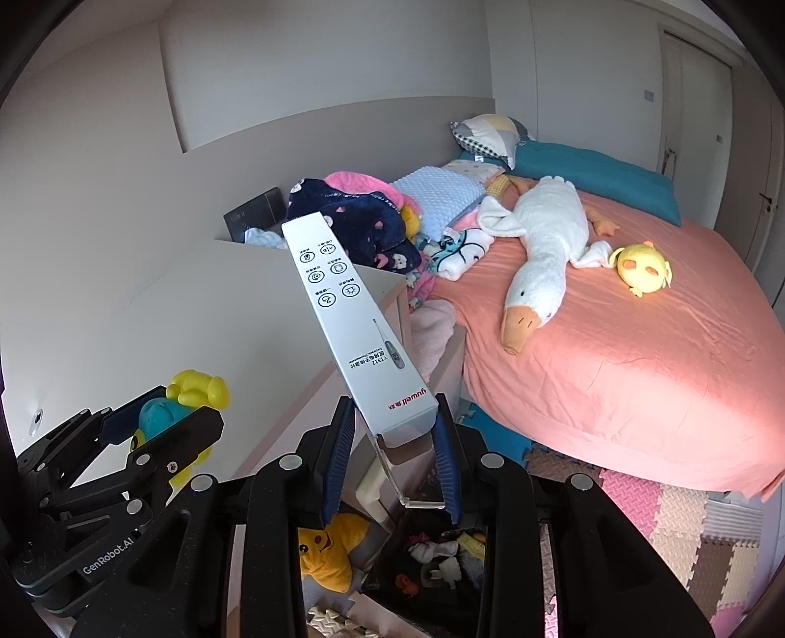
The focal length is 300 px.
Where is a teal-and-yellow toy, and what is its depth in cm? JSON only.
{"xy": [192, 390], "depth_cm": 13.2}
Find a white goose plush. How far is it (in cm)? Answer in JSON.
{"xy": [549, 218], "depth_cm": 78.2}
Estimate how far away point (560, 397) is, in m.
0.68
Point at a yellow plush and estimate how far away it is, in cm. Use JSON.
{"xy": [325, 548], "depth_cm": 65.6}
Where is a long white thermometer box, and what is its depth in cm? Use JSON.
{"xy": [396, 404], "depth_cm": 10.4}
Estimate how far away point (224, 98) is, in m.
0.44
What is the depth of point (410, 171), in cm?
120.1
